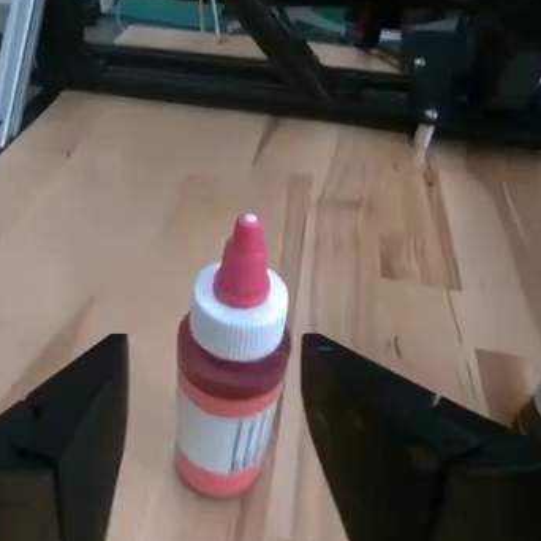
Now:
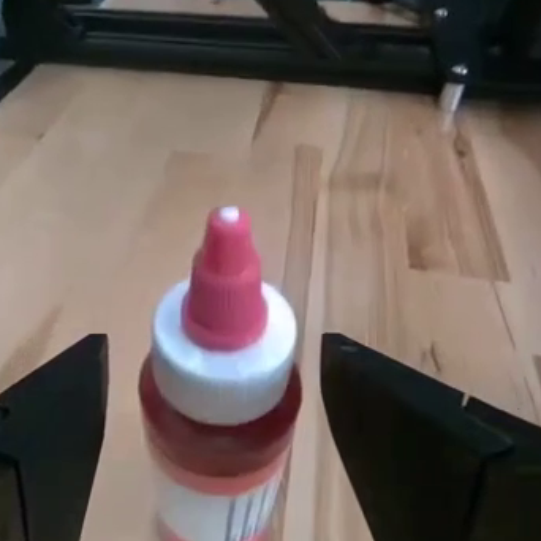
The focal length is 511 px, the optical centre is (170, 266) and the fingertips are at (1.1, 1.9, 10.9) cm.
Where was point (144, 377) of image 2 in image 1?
[182, 328]
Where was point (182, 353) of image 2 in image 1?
[212, 307]
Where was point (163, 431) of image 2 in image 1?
[193, 366]
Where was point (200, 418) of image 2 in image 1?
[221, 355]
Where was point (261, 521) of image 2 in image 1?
[258, 450]
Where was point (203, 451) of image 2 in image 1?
[221, 380]
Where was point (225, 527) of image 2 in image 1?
[233, 448]
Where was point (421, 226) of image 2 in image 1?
[392, 244]
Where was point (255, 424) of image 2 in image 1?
[258, 363]
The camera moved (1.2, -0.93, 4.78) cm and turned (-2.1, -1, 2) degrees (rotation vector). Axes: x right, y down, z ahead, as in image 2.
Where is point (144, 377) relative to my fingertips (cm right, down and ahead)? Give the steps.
Same point in image 1: (182, 328)
Lens distortion: small
With the camera's turn undone = (182, 328) rotated by (2.1, 1, -2) degrees = (193, 308)
Shift in y = 308 − 377 = -69 px
Pixels from centre = 308 − 266 = 42 px
Depth = (focal length × move down − pixels from centre × move ahead) / shift = (511 × (-0.93) − 42 × 4.78) / (-69) = (-475.23 − 200.76) / (-69) = -675.99 / (-69) = 9.8 cm
Right of the camera = (x − centre x) × depth / focal length = (144 − 170) × 9.8 / 511 = -0.5 cm
Down from the camera = (y − centre y) × depth / focal length = (377 − 266) × 9.8 / 511 = 2.1 cm
Offset = (right, down, depth) − fingertips = (-0.5, 2.1, 9.8) − (1.1, 1.9, 10.9) = (-1.6, 0.2, -1.1) cm
Is that point where the fingertips would close? yes
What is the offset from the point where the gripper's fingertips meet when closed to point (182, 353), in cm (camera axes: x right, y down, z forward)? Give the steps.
Same point in image 1: (212, 307)
Lens distortion: small
With the camera's turn undone = (212, 307) rotated by (2.1, 1, -2) degrees = (222, 287)
Shift in y = 287 − 353 = -66 px
Pixels from centre = 287 − 266 = 21 px
Depth = (focal length × move down − pixels from centre × move ahead) / shift = (511 × (-0.93) − 21 × 4.78) / (-66) = (-475.23 − 100.38) / (-66) = -575.61 / (-66) = 8.7 cm
Right of the camera = (x − centre x) × depth / focal length = (182 − 170) × 8.7 / 511 = 0.2 cm
Down from the camera = (y − centre y) × depth / focal length = (353 − 266) × 8.7 / 511 = 1.5 cm
Offset = (right, down, depth) − fingertips = (0.2, 1.5, 8.7) − (1.1, 1.9, 10.9) = (-0.9, -0.4, -2.2) cm
Is that point where the fingertips would close? maybe
